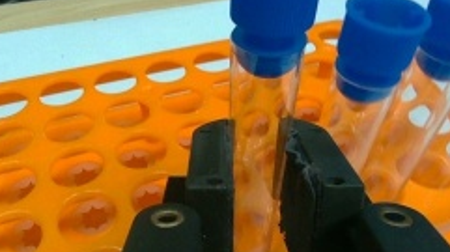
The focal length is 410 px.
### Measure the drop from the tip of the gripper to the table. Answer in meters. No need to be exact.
0.07 m

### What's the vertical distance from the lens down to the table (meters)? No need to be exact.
0.15 m

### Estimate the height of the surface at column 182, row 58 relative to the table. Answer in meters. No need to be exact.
0.05 m

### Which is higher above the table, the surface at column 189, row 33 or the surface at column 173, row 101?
the surface at column 173, row 101

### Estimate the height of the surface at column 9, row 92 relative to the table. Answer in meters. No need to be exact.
0.05 m

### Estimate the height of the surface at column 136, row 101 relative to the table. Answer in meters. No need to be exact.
0.05 m

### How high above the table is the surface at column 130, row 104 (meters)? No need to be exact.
0.05 m

